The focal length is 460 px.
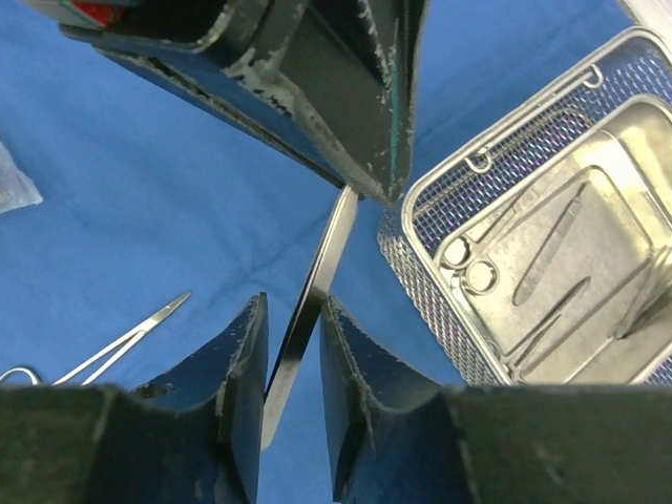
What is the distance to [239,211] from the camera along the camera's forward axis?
0.303 meters

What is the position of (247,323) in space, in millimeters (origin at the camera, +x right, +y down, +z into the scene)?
(-22, 18, 112)

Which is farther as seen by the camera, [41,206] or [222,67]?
[41,206]

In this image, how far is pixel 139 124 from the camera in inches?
11.43

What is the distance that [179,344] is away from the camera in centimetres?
28.2

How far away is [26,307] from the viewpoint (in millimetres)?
258

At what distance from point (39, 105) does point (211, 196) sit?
0.402ft

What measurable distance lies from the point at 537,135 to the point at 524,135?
0.51 inches

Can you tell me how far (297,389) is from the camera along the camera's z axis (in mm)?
300

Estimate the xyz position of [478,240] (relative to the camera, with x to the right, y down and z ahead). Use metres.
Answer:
(0.104, -0.008, 0.345)

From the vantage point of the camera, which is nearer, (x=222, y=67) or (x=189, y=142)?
(x=222, y=67)

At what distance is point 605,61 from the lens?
328 mm

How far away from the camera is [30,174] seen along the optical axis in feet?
0.877

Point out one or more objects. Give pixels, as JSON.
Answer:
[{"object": "slim metal instrument", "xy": [317, 278]}]

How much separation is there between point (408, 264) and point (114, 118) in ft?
0.698

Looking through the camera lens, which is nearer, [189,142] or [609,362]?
[189,142]

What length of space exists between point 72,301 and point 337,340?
0.231 meters

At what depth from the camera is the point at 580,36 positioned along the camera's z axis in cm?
40.8
